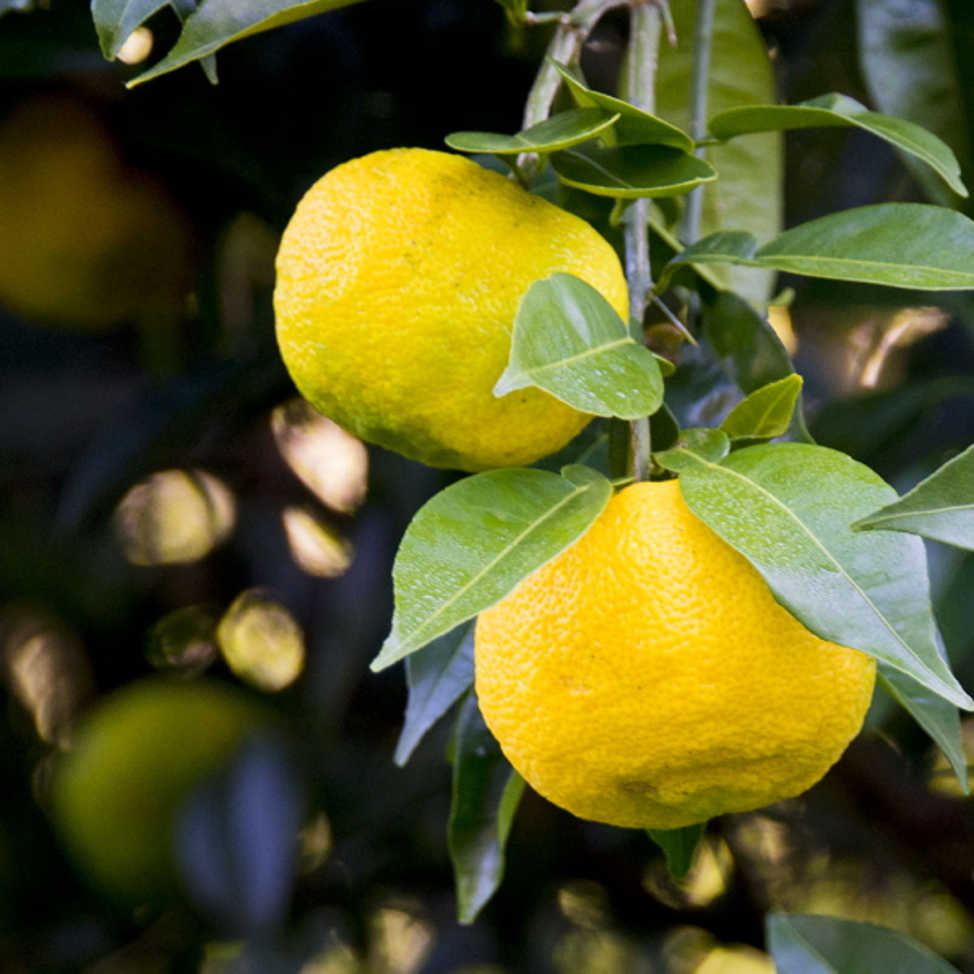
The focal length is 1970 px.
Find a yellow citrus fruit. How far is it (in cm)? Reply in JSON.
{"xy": [661, 676], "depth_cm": 34.9}
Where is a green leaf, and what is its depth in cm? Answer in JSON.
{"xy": [827, 551], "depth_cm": 33.1}
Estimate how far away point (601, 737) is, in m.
0.35
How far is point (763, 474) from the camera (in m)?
0.35
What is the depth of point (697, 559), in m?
0.35
